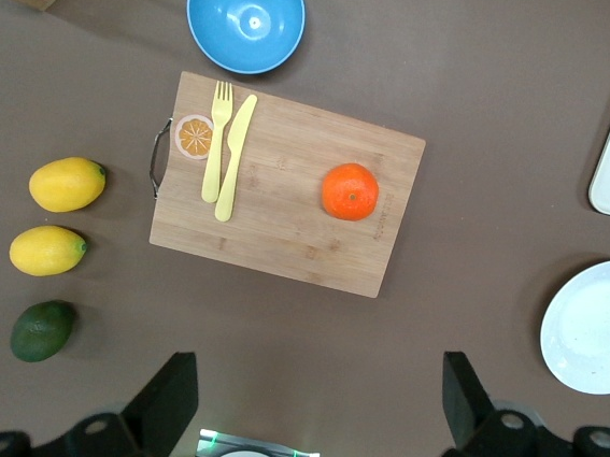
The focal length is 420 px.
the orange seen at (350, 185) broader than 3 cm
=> yes
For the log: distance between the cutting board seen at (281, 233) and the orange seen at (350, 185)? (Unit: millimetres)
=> Estimated: 136 mm.
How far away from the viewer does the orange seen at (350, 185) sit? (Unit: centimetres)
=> Close to 50.8 cm.
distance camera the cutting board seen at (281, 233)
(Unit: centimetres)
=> It's 58.1 cm away.
